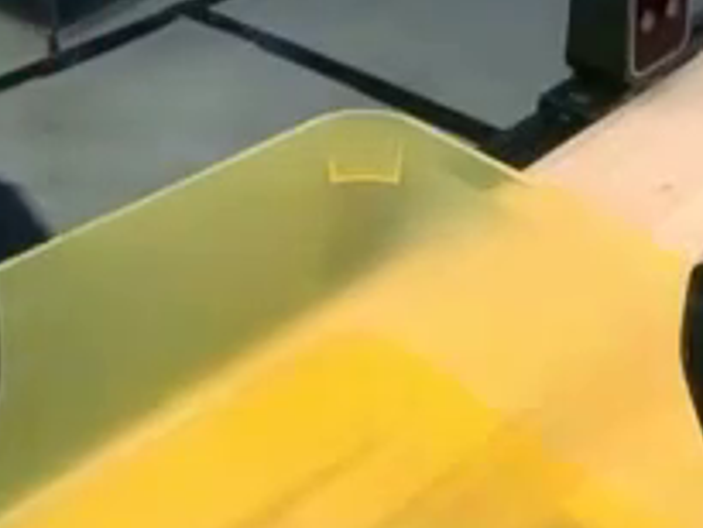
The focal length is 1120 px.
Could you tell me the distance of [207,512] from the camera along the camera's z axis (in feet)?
0.901

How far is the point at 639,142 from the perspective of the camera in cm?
40.8

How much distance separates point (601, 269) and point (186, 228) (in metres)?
0.102

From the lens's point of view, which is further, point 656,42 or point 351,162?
point 656,42

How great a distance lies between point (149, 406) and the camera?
0.296 metres

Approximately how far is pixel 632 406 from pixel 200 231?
11.4 centimetres

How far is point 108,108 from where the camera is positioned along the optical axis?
2.157m

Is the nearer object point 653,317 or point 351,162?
point 653,317

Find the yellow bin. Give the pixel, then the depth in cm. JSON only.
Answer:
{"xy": [303, 426], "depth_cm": 29.6}

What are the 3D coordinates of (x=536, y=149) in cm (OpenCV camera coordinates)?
(6.6, -4.2, 40.7)

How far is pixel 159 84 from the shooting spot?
2.239 m

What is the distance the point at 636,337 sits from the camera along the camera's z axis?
0.876ft

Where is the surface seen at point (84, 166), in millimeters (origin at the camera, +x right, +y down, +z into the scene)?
(-486, -177, 1987)

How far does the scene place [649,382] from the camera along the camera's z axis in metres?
0.270

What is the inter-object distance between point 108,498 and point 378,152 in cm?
10.9

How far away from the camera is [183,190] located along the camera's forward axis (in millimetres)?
273

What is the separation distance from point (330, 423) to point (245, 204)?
6.1 centimetres

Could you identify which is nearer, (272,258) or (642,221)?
(272,258)
